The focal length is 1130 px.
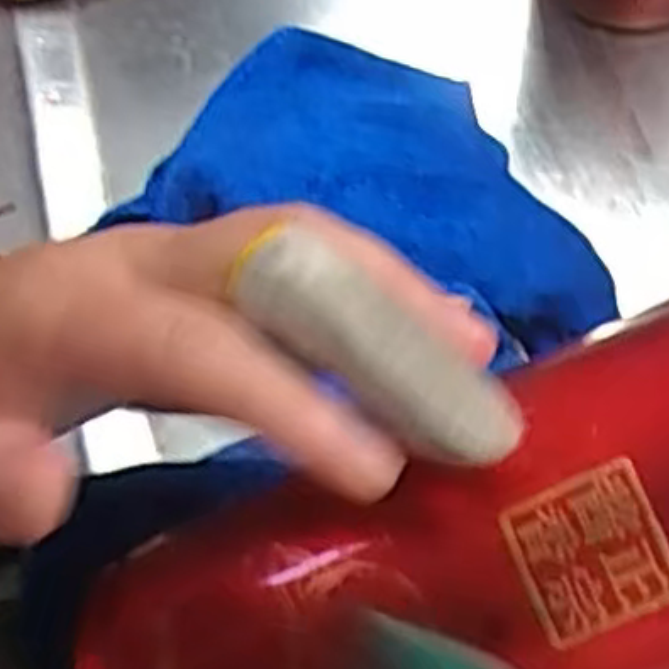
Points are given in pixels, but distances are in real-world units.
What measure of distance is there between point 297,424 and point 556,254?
0.547 feet

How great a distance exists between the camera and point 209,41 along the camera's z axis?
43.2cm

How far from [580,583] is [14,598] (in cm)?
16.3

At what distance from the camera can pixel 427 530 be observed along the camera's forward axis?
25.5 centimetres

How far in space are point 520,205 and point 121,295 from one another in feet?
0.548

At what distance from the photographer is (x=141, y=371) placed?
0.228 metres

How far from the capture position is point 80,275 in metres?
0.244

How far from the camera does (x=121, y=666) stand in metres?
0.252

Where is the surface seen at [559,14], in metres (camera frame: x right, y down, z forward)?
(0.089, -0.126, 0.429)

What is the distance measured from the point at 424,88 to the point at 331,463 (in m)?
0.216

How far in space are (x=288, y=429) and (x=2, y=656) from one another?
0.151 meters

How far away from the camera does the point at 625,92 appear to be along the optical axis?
418 millimetres

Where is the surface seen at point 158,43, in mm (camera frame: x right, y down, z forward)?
(-67, -111, 430)

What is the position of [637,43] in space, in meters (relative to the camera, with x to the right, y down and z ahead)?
(0.120, -0.115, 0.429)

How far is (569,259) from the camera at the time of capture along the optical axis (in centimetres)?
36.0

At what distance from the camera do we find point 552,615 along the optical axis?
9.06 inches

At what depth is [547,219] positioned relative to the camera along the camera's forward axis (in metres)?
0.364
